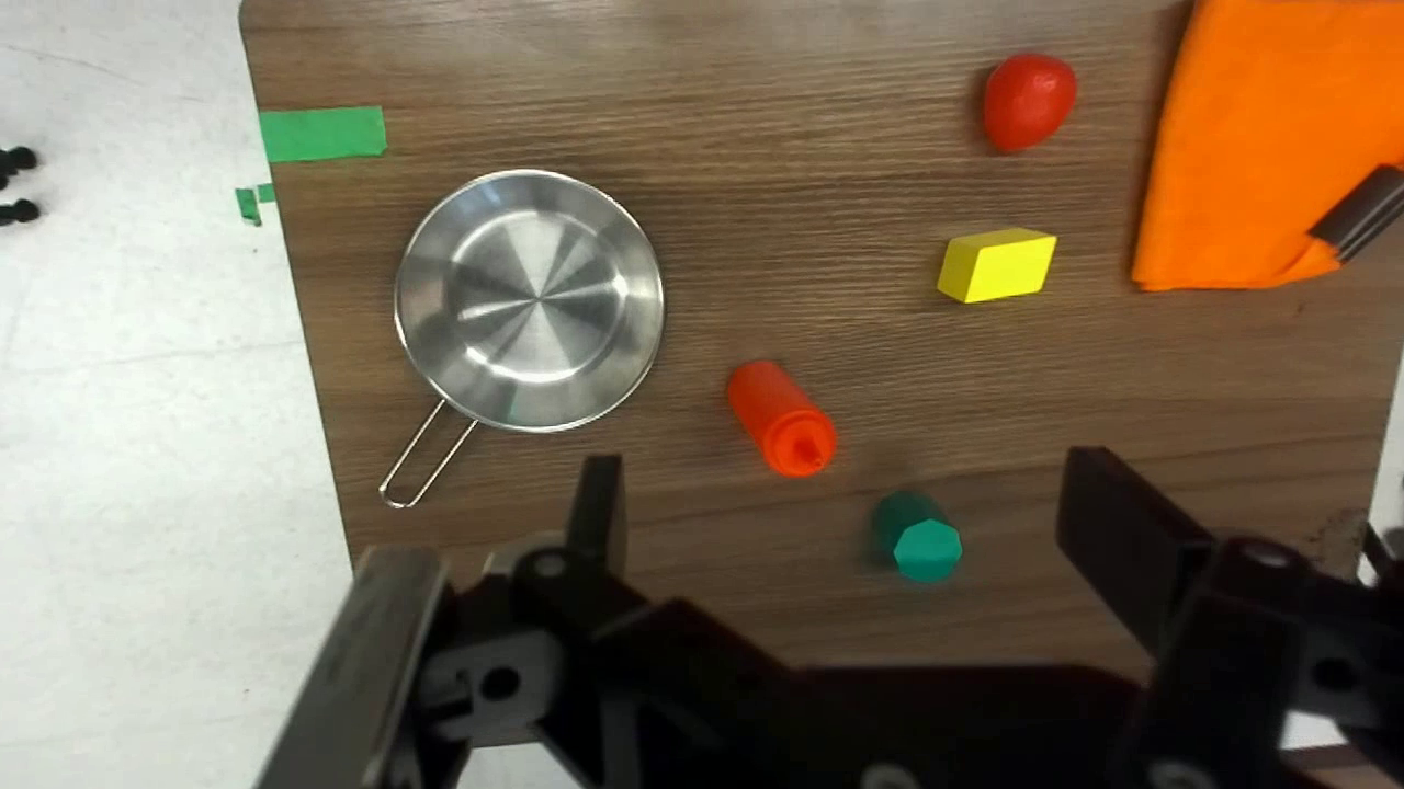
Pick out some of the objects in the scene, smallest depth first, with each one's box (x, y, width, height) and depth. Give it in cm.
1. orange bottle: [727, 361, 110, 117], 39.1 cm
2. red toy tomato: [984, 54, 92, 98], 40.1 cm
3. green hexagonal block: [872, 491, 91, 92], 41.8 cm
4. yellow block: [937, 228, 120, 76], 42.1 cm
5. silver metal pan: [378, 170, 287, 338], 43.6 cm
6. orange cloth: [1132, 0, 272, 290], 43.9 cm

